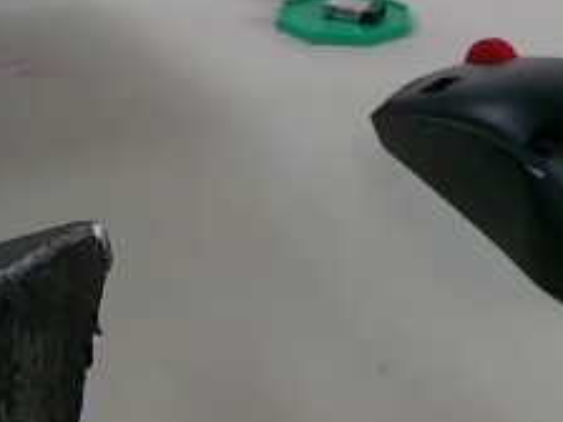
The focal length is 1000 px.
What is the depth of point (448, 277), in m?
0.22
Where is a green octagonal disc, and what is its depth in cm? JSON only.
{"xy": [305, 21], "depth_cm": 34.8}
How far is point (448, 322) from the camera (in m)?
0.20
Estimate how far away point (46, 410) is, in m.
0.09
